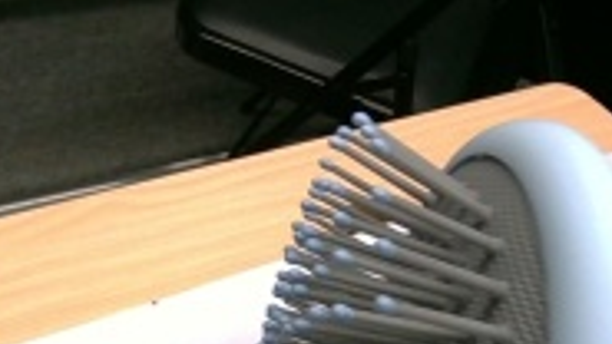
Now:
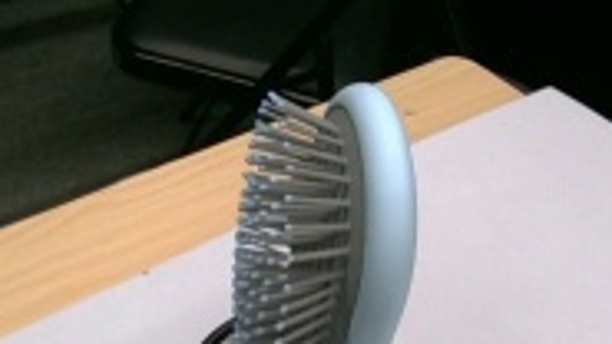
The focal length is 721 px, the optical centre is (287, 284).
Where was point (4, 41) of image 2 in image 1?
[73, 4]
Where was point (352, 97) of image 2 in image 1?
[533, 153]
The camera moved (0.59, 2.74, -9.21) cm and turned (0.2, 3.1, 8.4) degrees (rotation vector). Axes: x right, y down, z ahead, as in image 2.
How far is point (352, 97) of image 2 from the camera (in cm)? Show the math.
Match in image 1: (533, 153)
Lens distortion: small
Corrected for the turn = (533, 153) rotated by (-0.2, -3.1, -8.4) degrees = (469, 127)
Parallax in x = 469 − 352 = 117 px
Pixels from centre = 469 − 287 = 182 px
Depth = (focal length × move right − pixels from centre × move ahead) / parallax = (721 × 0.59 − 182 × (-9.21)) / 117 = (425.39 − (-1676.22)) / 117 = 2101.61 / 117 = 18.0 cm
